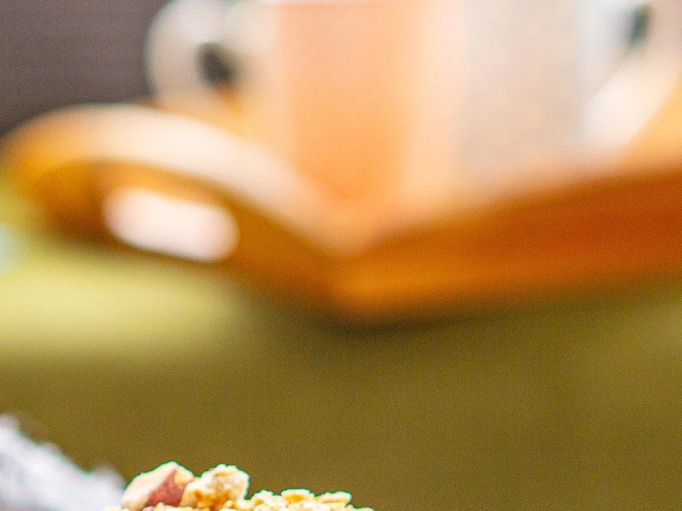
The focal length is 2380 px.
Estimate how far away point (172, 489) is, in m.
0.490
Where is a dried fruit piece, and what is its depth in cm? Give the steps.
Pixel: (157, 487)
Edge pixels: (121, 503), (192, 472)
Apparent size = √((192 − 121)² + (503 − 472)²) = 77 px
Actual size ≈ 1.6 cm
Depth = focal length × actual size / apparent size = 2380 × 1.6 / 77 = 49.5 cm
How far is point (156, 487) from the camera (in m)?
0.490
